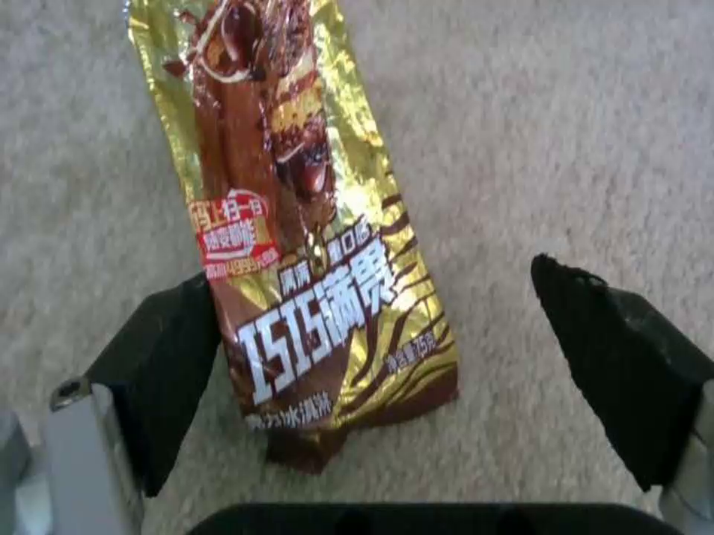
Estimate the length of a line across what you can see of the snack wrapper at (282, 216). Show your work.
Real size ≈ 6.2 cm
Opposite edges: (197, 242), (396, 183)
Size in the image = sqrt((396 - 197)^2 + (242 - 183)^2) = 208 px
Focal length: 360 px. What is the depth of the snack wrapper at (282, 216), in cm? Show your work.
Distance from the camera = focal length * real size / size in the image = 360 * 6.2 / 208 = 10.7 cm
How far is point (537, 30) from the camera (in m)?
0.166
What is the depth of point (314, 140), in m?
0.116
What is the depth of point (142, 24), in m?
0.114
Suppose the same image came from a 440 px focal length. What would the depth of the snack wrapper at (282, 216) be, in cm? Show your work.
Distance from the camera = focal length * real size / size in the image = 440 * 6.2 / 208 = 13.1 cm
